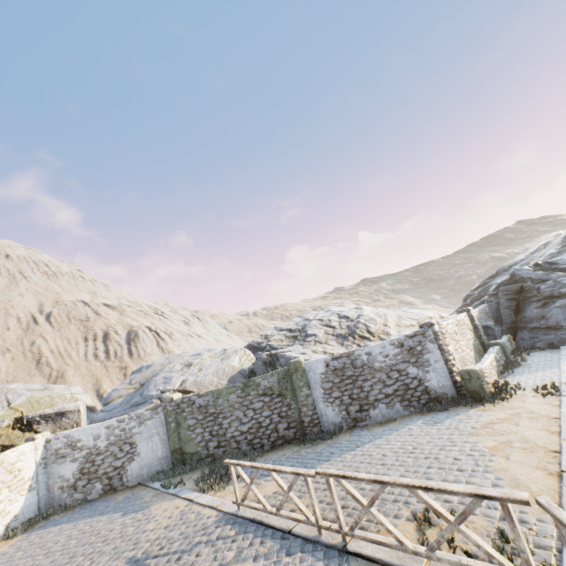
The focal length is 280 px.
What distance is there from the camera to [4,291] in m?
48.7

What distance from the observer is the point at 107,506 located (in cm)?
1086

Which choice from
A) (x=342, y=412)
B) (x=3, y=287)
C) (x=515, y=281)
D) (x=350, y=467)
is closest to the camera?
(x=350, y=467)

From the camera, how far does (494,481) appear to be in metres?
5.80

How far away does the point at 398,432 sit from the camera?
9758mm

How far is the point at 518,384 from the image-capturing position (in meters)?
10.5

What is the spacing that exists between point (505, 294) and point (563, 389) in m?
10.7

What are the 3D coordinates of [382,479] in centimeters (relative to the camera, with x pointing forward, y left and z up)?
(470, -165, -326)

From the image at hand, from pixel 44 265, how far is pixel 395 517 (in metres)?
82.8

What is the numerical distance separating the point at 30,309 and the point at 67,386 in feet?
126

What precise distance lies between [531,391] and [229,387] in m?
11.6

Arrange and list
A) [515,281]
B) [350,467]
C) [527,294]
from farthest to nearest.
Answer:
[515,281] → [527,294] → [350,467]

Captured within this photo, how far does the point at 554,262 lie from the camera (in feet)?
55.4

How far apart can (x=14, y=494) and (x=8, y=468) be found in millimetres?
1057

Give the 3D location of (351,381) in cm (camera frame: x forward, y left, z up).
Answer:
(1194, -289, -416)

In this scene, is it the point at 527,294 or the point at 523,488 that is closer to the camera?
the point at 523,488

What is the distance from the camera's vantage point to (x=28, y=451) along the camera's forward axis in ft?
39.8

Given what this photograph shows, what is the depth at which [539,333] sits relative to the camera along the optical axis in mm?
15992

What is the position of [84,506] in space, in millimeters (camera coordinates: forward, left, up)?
(11625, 8156, -9173)

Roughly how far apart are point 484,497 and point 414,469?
4.00m

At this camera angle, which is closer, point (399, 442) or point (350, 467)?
point (350, 467)

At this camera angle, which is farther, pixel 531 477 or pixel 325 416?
pixel 325 416

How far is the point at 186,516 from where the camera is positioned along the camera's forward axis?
816 centimetres
